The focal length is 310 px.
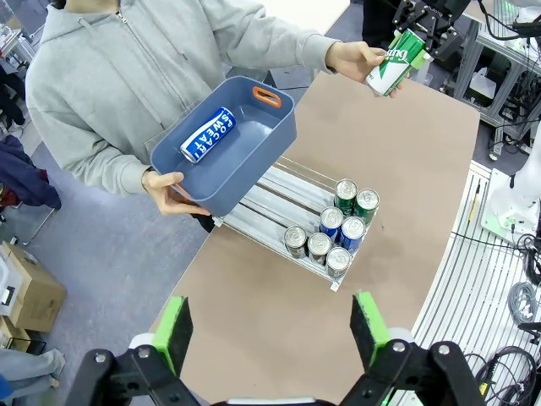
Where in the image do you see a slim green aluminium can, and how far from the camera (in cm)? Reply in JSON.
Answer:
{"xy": [397, 61], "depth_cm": 44.7}

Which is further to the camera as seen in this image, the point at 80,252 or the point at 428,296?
the point at 80,252

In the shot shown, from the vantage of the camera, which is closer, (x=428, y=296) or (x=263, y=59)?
(x=263, y=59)

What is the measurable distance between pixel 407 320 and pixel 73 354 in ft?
6.726

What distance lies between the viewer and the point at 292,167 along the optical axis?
87.7 centimetres

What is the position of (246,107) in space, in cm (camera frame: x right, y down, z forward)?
(-6.1, -23.2, 70.3)

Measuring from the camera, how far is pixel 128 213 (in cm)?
195.5

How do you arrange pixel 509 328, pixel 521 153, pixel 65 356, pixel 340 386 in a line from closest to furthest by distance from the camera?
pixel 340 386
pixel 509 328
pixel 65 356
pixel 521 153

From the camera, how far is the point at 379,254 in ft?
2.447

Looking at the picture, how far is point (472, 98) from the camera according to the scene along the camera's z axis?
1.703 m

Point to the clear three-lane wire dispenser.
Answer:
(278, 190)

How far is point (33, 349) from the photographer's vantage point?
155.3cm

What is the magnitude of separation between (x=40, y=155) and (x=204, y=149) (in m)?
2.818

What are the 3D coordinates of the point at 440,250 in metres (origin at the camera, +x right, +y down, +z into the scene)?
(0.451, 0.123, 0.721)

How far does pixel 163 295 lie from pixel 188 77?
1.422 meters

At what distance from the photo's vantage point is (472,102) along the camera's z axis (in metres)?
1.707

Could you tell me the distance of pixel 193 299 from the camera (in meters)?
0.769

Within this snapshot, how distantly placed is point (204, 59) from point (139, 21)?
0.650 ft

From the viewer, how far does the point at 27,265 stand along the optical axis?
1601 millimetres
